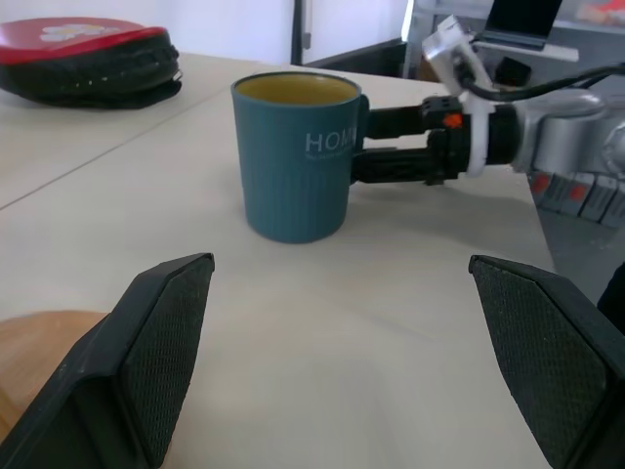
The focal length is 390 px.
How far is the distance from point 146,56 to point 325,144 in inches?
13.53

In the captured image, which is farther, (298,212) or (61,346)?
(298,212)

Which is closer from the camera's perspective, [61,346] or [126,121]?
[61,346]

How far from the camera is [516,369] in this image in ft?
0.271

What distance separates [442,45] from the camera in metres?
0.256

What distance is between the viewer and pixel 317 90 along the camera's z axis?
268mm

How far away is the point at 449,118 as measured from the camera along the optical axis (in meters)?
0.279

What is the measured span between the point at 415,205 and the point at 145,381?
28.1cm

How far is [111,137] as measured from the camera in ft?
1.363

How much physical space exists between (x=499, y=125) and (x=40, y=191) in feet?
1.198

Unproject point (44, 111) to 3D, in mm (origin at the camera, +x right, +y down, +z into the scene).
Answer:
(-329, -152, 466)

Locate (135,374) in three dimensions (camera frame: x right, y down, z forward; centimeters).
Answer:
(-2.8, 2.2, 6.1)

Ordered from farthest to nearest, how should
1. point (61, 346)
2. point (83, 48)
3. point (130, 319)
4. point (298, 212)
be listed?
point (83, 48)
point (298, 212)
point (61, 346)
point (130, 319)

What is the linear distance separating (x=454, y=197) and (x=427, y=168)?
2.41 inches

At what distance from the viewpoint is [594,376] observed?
0.061 meters

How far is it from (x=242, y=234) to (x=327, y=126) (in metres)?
0.102

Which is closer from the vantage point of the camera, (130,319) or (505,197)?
(130,319)

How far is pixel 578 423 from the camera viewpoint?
64mm

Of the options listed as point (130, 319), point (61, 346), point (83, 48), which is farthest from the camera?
point (83, 48)

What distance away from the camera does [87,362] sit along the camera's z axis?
5.8 centimetres

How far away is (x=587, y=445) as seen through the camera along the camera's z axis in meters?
0.063

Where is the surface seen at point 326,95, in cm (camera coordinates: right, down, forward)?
(1.0, -9.7, 26.6)

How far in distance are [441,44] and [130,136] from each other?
1.078 ft
